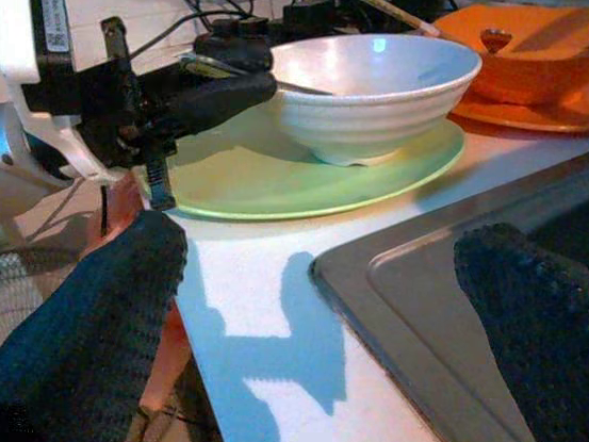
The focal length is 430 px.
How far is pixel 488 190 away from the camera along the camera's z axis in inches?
10.18

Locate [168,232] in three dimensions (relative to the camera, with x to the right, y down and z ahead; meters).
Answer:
(-0.028, 0.002, 0.093)

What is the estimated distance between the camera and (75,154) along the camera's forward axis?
0.208 meters

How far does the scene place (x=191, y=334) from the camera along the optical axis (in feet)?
0.653

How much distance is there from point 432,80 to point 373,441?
0.251m

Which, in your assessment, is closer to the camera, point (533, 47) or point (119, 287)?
point (119, 287)

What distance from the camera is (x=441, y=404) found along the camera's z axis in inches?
5.93

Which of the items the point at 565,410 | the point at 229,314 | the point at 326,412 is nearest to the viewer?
the point at 565,410

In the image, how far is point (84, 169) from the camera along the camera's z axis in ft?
0.724

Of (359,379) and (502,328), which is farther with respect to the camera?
(359,379)

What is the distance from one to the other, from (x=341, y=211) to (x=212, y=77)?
10.2cm

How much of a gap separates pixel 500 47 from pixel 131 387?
330 mm

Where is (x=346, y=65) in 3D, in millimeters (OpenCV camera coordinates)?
(43, -128, 340)

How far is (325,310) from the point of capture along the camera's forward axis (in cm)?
19.9

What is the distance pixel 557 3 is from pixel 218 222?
0.513 metres

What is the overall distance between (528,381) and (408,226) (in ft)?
0.538

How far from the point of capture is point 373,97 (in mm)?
218

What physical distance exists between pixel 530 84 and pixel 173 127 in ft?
0.920

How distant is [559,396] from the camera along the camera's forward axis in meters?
0.068

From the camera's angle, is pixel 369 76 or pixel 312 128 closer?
pixel 312 128

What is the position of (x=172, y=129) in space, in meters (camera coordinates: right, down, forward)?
(-0.068, -0.051, 0.231)

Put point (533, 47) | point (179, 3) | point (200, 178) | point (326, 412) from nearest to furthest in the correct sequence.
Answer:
point (326, 412)
point (200, 178)
point (533, 47)
point (179, 3)

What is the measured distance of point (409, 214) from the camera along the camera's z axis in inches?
9.82
